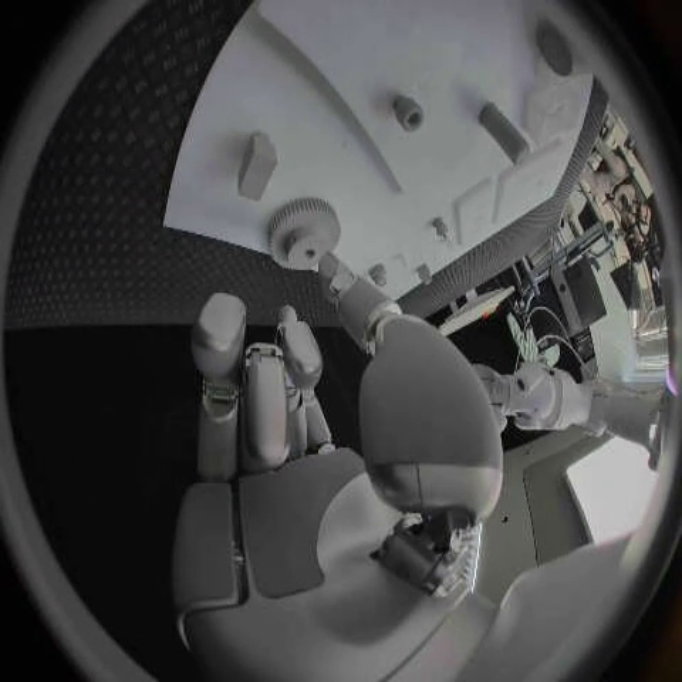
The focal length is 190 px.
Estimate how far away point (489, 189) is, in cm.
14.6
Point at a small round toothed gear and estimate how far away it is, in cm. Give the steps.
Pixel: (301, 230)
Endpoints: (274, 260), (330, 205)
Size in the image = √((330 - 274)² + (260 - 205)²) = 78 px
Actual size ≈ 5.7 cm
Depth = focal length · actual size / size in the image = 190 · 5.7 / 78 = 13.9 cm
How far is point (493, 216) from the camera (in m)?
0.200
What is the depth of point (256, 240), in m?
0.139
